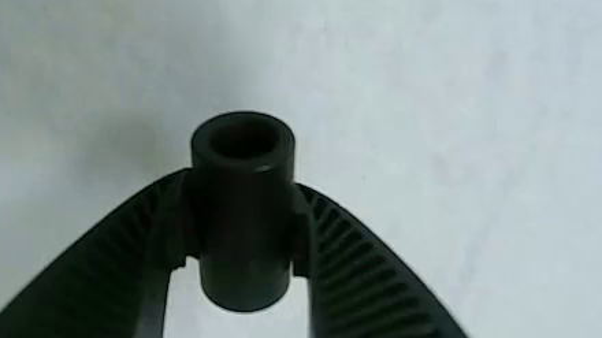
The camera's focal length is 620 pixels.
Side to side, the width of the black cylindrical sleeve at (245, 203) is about 0.022 m.
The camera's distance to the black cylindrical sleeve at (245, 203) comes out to 0.114 m.
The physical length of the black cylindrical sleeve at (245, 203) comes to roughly 0.042 m.
